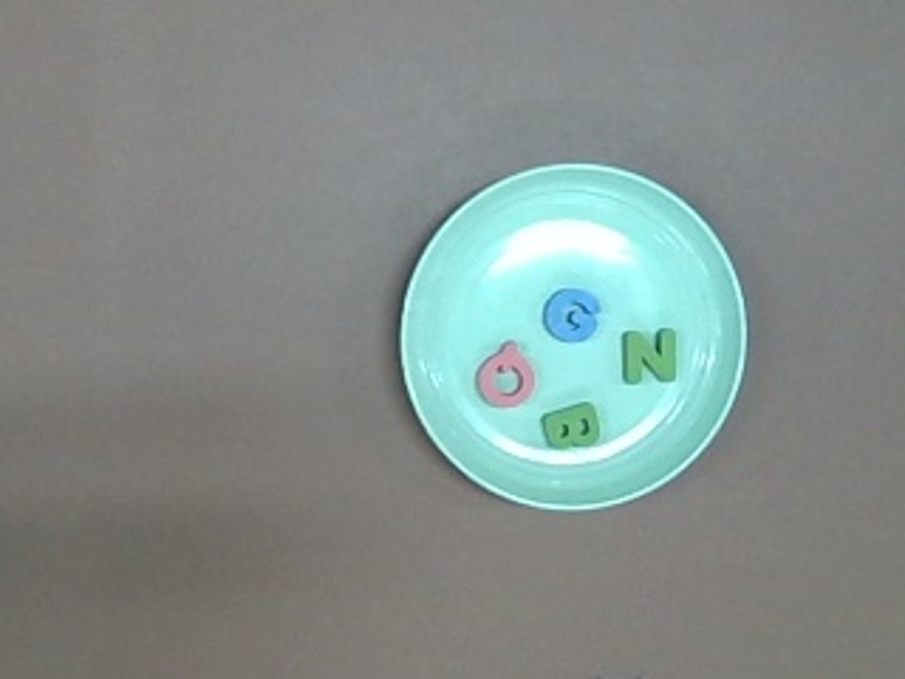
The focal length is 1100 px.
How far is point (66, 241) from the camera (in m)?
0.64
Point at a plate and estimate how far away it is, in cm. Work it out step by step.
Position in the image: (572, 326)
Edges: (403, 336), (745, 336)
Apparent size = 745 - 403 = 342 px
Actual size: about 19.6 cm
Distance = focal length * actual size / apparent size = 1100 * 19.6 / 342 = 63.0 cm
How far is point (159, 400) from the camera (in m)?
0.64
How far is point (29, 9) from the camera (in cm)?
62.9
